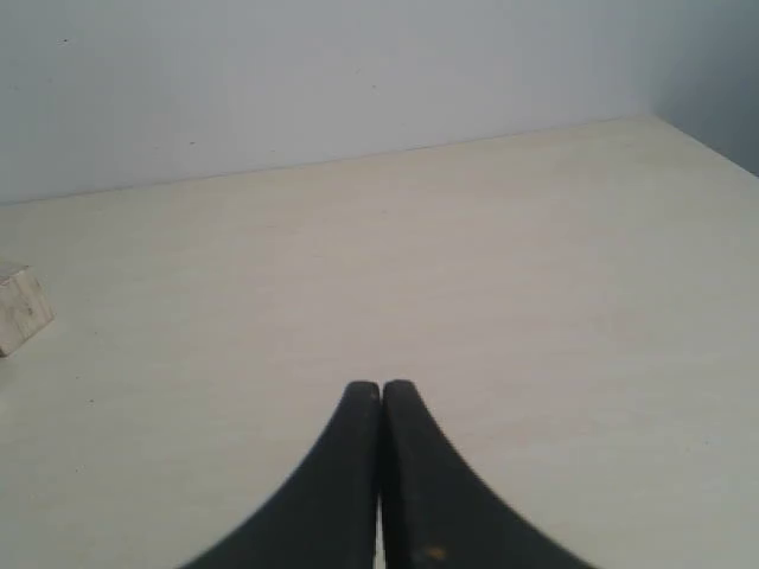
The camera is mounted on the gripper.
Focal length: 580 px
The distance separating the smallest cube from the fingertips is 0.414 meters.
